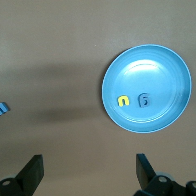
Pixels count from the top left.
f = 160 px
Horizontal and vertical move so the jaws point at the blue plate at [173, 69]?
a) 17.5 cm to the right; 10.2 cm down b) 17.5 cm to the left; 10.2 cm down c) 17.5 cm to the left; 10.2 cm up d) 17.5 cm to the right; 10.2 cm up

d) 17.5 cm to the right; 10.2 cm up

If the gripper moves 11 cm in the direction it points, is it still short of the blue plate at [173, 69], or not?
a) Yes b) No

a) Yes

